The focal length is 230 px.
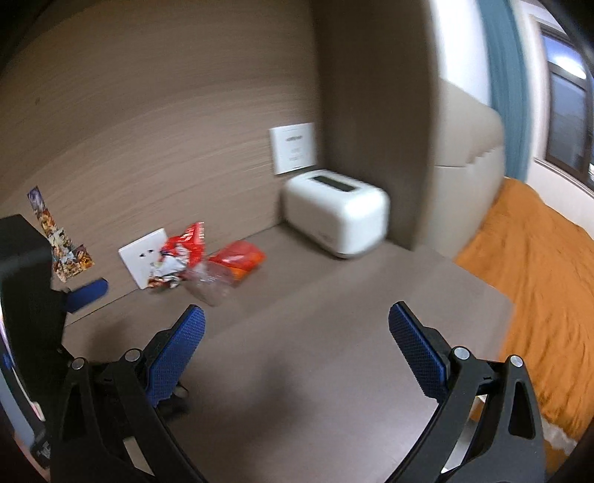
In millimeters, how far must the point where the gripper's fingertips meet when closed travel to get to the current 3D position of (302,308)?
160

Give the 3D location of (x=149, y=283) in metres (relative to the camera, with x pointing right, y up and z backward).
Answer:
(-0.219, -0.058, -0.285)

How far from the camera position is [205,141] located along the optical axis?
29.5 centimetres

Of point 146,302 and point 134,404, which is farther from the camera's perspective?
point 146,302

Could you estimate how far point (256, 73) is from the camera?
0.280 m

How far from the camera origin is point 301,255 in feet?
1.205

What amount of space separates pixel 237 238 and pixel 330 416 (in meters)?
0.329

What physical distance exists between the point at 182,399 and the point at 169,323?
11.9 cm

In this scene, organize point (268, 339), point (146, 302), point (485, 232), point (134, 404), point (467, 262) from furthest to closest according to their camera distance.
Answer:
point (485, 232), point (467, 262), point (146, 302), point (268, 339), point (134, 404)

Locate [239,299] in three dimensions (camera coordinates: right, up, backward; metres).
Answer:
(-0.078, -0.076, -0.303)

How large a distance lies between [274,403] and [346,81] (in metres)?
0.450

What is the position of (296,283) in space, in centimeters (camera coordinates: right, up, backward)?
(0.0, -5.5, -31.9)

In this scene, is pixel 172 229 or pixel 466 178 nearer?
pixel 172 229

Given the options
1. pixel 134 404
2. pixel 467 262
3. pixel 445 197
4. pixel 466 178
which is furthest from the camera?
pixel 467 262

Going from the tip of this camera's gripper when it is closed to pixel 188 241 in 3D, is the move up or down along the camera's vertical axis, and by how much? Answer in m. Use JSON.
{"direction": "up", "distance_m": 0.041}

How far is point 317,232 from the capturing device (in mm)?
364

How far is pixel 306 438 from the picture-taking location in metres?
0.151

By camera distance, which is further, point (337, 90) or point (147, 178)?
point (337, 90)

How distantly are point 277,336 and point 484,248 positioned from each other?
886mm

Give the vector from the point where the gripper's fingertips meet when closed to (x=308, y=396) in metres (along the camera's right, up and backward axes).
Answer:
(0.011, -0.113, -0.060)

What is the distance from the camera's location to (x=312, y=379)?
204 millimetres

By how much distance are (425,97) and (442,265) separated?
254mm

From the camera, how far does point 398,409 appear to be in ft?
0.532

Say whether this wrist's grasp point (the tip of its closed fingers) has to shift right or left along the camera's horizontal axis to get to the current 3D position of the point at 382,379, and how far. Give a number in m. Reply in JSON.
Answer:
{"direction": "right", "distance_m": 0.088}

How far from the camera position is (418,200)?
30.0cm

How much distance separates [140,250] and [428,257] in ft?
1.526

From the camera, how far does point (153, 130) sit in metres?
0.240
